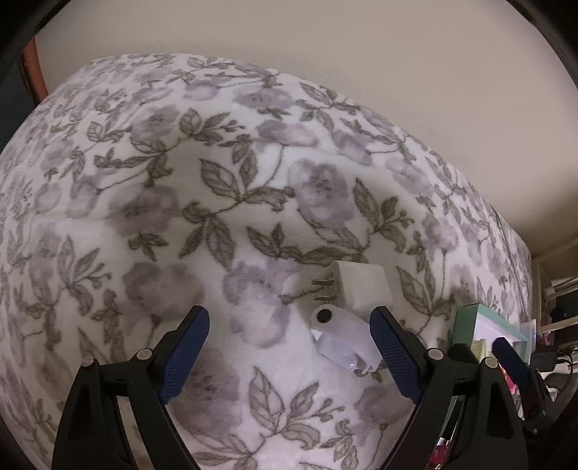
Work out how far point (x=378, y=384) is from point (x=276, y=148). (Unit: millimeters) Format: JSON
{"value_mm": 238}
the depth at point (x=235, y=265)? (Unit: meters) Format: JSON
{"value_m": 0.162}
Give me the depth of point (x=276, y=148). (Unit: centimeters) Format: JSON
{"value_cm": 20.5}
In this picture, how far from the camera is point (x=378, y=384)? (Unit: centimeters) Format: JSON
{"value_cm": 15.2}
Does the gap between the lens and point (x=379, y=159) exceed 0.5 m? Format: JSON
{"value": false}
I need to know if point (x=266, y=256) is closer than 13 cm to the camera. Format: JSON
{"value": false}
